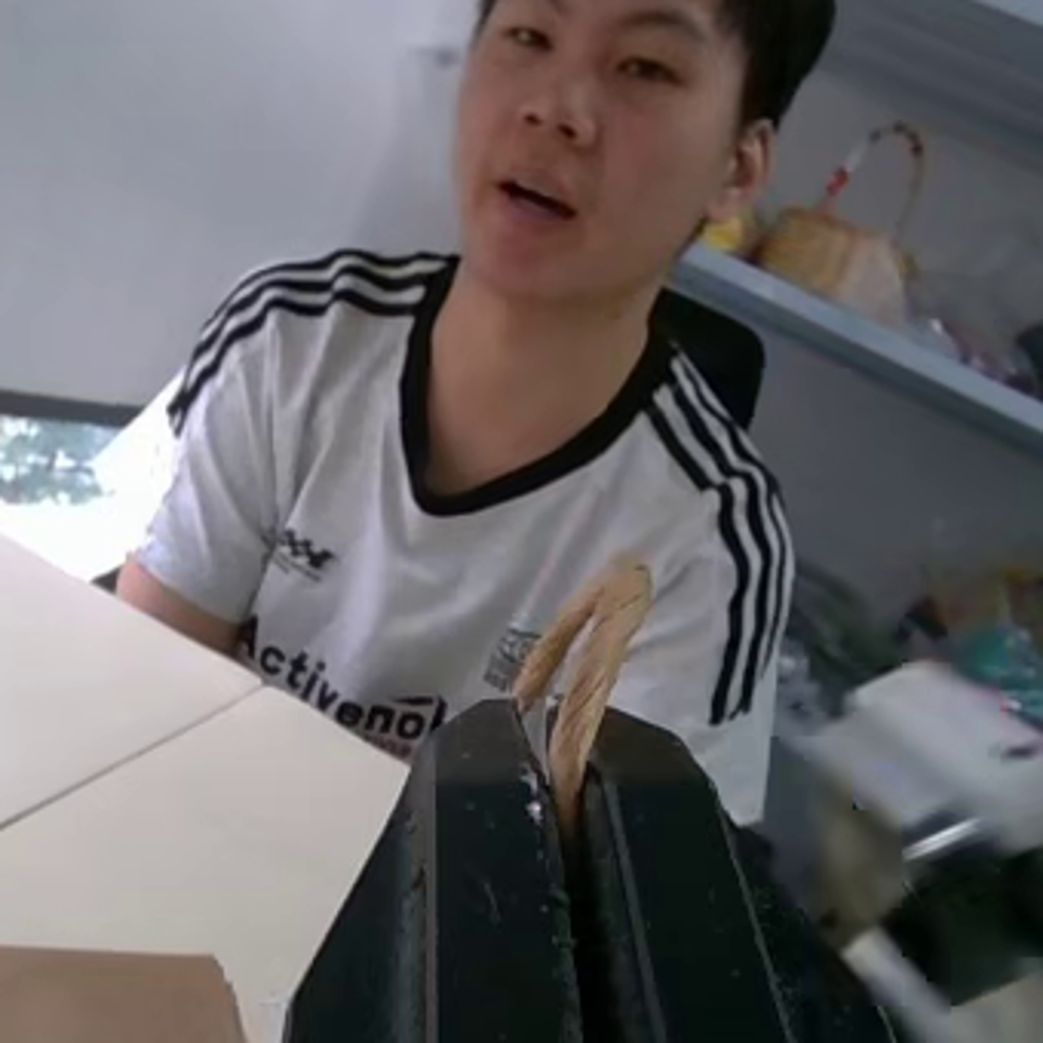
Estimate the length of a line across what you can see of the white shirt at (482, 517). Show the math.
Real span ≈ 40.8 cm
Edges: (179, 457), (793, 579)
Apparent span = sqrt((793 - 179)^2 + (579 - 457)^2) = 626 px
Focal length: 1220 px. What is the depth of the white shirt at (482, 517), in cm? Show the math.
Distance from the camera = focal length * real span / apparent span = 1220 * 40.8 / 626 = 79.5 cm
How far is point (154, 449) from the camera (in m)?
0.84
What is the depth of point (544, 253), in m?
0.68
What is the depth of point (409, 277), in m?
0.81
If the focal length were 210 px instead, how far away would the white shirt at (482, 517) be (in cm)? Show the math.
Distance from the camera = focal length * real span / apparent span = 210 * 40.8 / 626 = 13.7 cm
